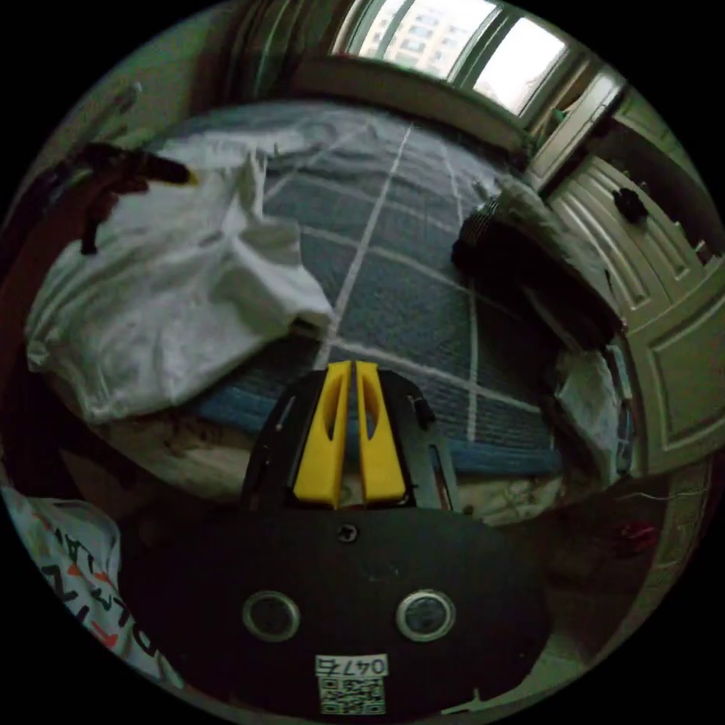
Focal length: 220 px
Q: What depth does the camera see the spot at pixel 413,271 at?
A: 34.6 cm
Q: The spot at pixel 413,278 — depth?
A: 34.0 cm
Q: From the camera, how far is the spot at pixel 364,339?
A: 27.7 cm
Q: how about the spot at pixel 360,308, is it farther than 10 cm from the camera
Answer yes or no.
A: yes
